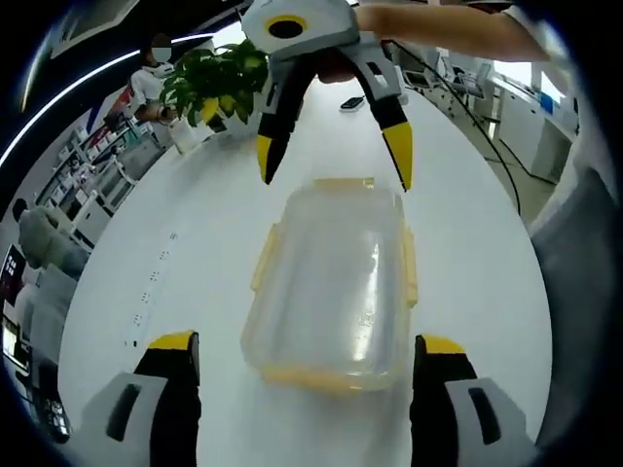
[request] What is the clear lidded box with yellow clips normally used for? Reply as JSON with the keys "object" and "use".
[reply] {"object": "clear lidded box with yellow clips", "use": "storing food or other small items"}
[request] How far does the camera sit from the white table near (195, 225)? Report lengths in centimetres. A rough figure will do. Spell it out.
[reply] Thirty-three centimetres
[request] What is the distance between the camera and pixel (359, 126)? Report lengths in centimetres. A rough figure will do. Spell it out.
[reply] Forty-two centimetres
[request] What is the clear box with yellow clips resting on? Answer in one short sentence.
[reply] It is resting on a white table.
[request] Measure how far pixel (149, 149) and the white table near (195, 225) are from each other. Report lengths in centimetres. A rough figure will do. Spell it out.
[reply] Two hundred fifty-four centimetres
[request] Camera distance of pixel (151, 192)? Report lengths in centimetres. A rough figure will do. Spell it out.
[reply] Fifty-three centimetres
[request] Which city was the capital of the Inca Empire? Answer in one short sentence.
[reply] The capital of the Inca Empire was Cusco.
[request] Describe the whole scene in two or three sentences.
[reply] A wide-angle view shows a clear box with yellow clips on a white table, with yellow-tipped gripper fingers at the lower edge and another similar gripper reaching in from the top. A leafy green plant and a phone-like dark object sit farther back on the table. Behind it is a bright indoor room with people, chairs and white furniture.
